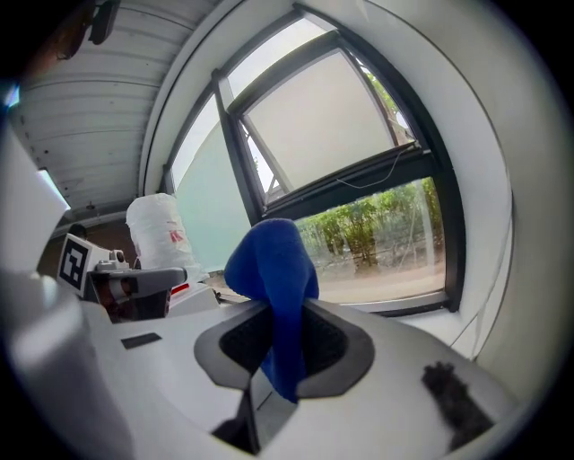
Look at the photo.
How big is the depth gap between the surface at column 201, row 275 and the crumpled blue cloth @ column 272, row 265, in centimeters? No need to be exact. 50 centimeters
